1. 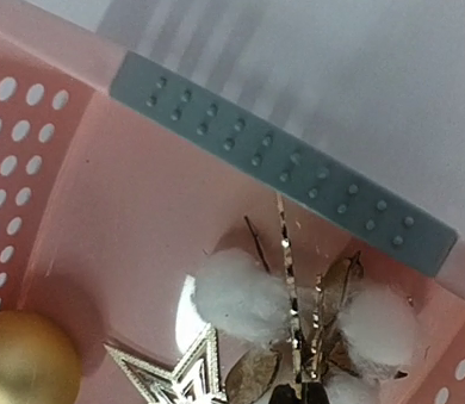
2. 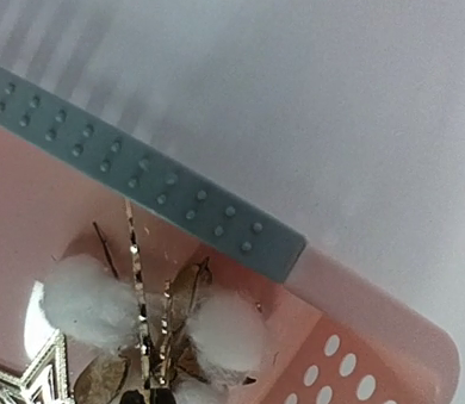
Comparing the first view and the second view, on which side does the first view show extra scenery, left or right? Left
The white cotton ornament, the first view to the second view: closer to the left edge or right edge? Left edge
